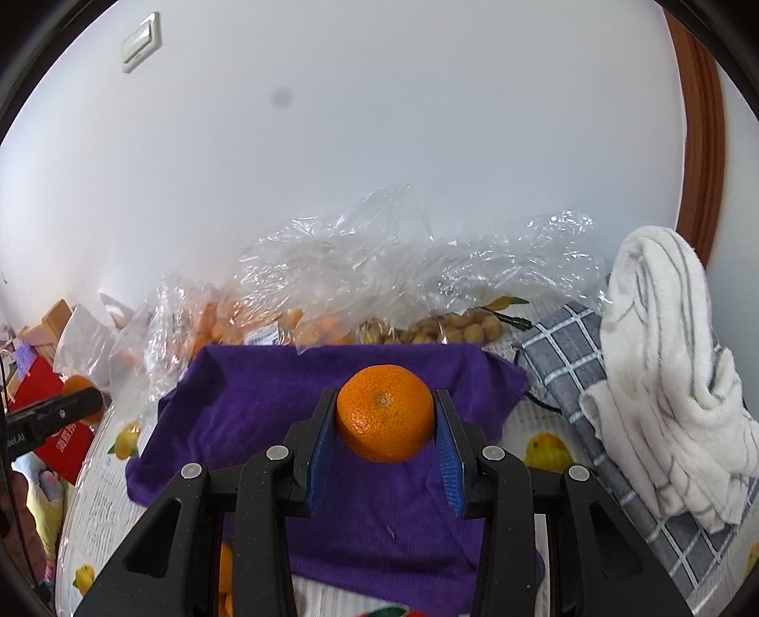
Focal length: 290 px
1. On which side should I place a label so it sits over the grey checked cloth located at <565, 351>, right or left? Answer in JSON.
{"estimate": "right"}
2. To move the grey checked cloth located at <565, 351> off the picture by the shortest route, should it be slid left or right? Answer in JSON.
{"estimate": "right"}
